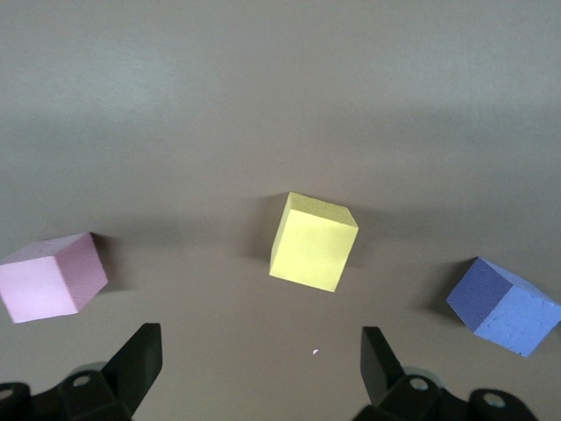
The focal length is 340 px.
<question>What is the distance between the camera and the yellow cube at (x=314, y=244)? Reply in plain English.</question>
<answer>The depth at the yellow cube at (x=314, y=244) is 0.282 m.</answer>
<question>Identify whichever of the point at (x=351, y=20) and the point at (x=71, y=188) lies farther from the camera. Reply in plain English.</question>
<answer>Out of the point at (x=351, y=20) and the point at (x=71, y=188), the one further from the camera is the point at (x=71, y=188).</answer>
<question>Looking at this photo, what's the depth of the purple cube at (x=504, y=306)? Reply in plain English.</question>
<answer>The depth of the purple cube at (x=504, y=306) is 0.304 m.</answer>
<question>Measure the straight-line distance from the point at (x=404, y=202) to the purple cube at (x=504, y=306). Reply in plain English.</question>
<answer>From the point at (x=404, y=202) to the purple cube at (x=504, y=306) it is 0.128 m.</answer>
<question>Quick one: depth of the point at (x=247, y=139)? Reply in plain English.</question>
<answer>The camera sees the point at (x=247, y=139) at a depth of 0.316 m.</answer>
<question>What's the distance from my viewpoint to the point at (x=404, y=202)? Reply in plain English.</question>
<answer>Relative to the camera, the point at (x=404, y=202) sits at a depth of 0.335 m.</answer>
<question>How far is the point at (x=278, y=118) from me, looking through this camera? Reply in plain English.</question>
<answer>From where the picture was taken, the point at (x=278, y=118) is about 0.311 m away.</answer>
